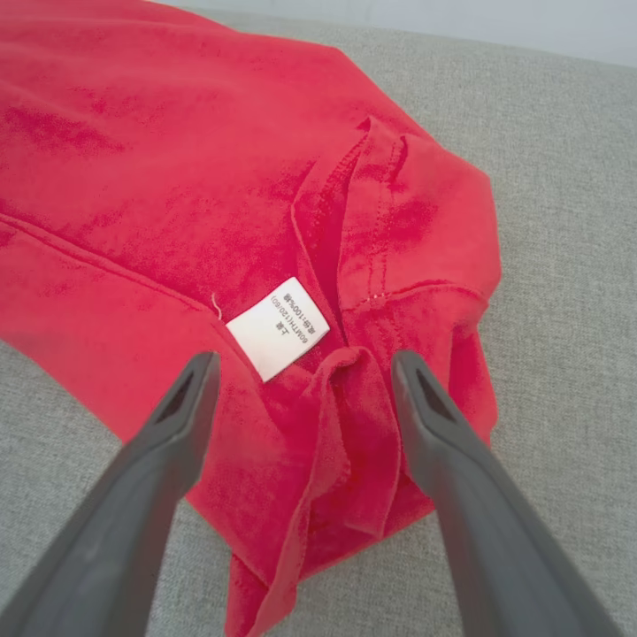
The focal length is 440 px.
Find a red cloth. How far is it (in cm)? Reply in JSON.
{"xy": [118, 160], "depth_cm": 19.2}
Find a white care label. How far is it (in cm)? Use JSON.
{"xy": [279, 328], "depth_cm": 15.6}
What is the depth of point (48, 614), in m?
0.052
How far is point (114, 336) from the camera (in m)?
0.161
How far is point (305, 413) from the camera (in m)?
0.142
